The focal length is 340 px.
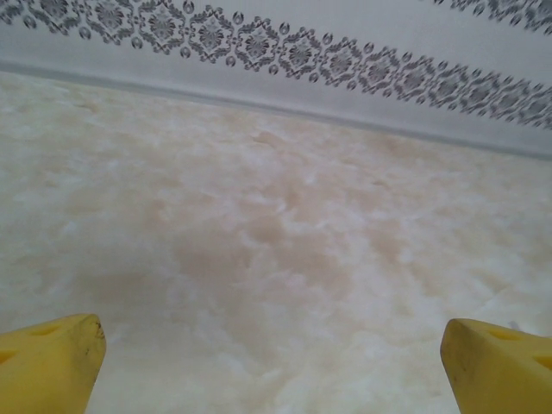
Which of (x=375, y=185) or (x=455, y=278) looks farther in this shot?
(x=375, y=185)

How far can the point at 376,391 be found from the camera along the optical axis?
0.267 meters

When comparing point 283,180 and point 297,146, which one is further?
point 297,146

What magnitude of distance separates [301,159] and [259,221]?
0.120 m

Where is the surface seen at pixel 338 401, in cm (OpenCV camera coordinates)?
(5.2, 14.5, 25.5)

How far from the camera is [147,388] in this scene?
0.757ft

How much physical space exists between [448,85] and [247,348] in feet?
1.593

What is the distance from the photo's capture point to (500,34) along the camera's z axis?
0.463 meters

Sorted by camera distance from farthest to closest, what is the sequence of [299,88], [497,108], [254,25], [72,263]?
1. [497,108]
2. [299,88]
3. [254,25]
4. [72,263]

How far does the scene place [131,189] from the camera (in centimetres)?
33.5

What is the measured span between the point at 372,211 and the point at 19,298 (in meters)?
0.346

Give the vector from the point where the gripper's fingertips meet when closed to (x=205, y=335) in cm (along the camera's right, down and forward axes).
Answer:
(-5.1, 6.4, 16.9)

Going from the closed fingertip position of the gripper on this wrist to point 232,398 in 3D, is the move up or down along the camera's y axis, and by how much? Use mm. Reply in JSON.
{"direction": "down", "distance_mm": 100}

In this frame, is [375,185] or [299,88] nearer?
[375,185]

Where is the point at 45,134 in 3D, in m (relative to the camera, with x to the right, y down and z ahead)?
(-0.236, -0.079, 0.352)

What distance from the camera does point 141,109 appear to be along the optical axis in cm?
41.6

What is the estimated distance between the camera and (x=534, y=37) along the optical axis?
1.545ft

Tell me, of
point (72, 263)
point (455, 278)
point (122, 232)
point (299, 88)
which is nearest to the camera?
point (72, 263)

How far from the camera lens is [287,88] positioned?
0.494 m

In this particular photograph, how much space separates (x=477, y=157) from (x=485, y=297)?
278 mm

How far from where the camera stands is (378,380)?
0.273 m

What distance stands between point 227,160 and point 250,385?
0.784ft

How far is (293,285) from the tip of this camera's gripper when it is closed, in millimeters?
221

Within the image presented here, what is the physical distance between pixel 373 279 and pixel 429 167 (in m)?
0.237

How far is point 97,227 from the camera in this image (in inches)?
11.77

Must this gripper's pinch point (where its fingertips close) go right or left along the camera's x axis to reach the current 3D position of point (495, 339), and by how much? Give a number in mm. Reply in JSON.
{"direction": "right", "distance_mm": 51}

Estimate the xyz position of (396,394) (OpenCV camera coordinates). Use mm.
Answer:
(101, 148, 269)
